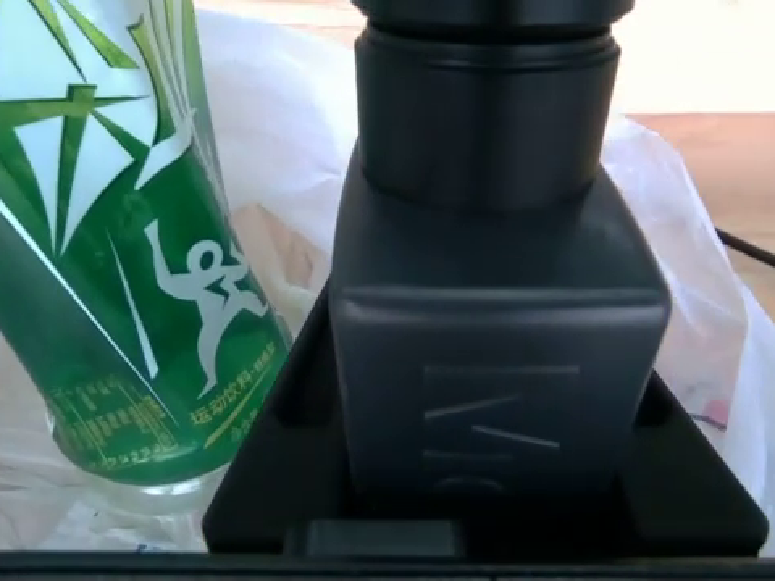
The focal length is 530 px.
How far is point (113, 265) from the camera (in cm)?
10.6
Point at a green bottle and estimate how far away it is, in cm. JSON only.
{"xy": [68, 199], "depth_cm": 9.5}
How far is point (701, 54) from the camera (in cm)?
34.3
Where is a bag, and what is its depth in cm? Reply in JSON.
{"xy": [0, 489], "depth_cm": 15.0}
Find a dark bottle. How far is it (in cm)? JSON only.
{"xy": [499, 292], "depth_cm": 5.6}
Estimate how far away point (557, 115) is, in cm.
6.1
